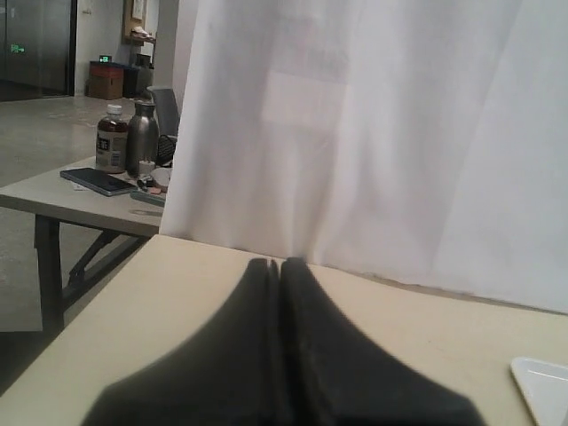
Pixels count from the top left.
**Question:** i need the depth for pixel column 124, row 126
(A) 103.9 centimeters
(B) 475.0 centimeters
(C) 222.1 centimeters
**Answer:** A

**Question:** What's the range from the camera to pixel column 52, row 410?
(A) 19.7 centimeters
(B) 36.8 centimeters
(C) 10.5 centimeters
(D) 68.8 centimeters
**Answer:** B

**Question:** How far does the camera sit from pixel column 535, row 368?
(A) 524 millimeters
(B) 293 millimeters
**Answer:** A

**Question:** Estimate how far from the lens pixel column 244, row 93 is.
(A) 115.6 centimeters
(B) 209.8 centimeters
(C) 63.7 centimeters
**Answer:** C

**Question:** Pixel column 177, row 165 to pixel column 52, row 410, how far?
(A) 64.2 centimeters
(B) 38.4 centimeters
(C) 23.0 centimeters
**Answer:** B

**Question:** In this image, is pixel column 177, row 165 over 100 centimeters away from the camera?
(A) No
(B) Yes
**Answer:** A

